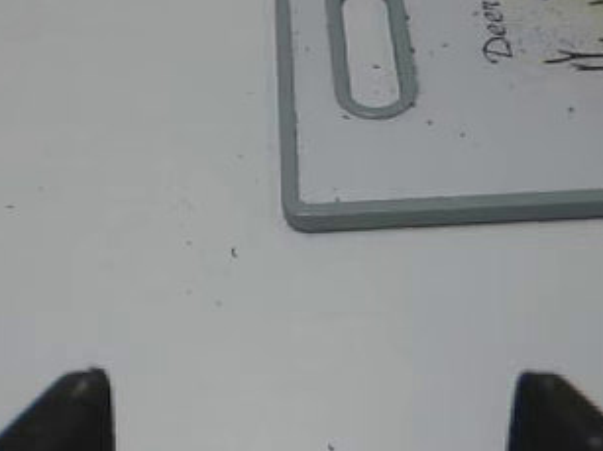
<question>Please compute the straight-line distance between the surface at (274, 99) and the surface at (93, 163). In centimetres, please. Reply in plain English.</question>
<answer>In the real scene, the surface at (274, 99) and the surface at (93, 163) are separated by 9.3 centimetres, point to point.</answer>
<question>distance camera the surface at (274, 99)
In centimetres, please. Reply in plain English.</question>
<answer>Measured from the camera, the surface at (274, 99) is 47.1 centimetres away.</answer>
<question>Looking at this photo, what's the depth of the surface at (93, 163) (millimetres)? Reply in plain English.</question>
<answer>Along the camera's viewing axis, the surface at (93, 163) is 452 millimetres out.</answer>
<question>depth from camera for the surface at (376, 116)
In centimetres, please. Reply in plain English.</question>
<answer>The depth of the surface at (376, 116) is 45.3 centimetres.</answer>
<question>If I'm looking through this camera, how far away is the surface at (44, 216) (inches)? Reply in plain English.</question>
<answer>Looking through the camera, the surface at (44, 216) is about 17.1 inches away.</answer>
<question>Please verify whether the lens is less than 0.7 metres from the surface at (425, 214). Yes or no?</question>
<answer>Yes</answer>
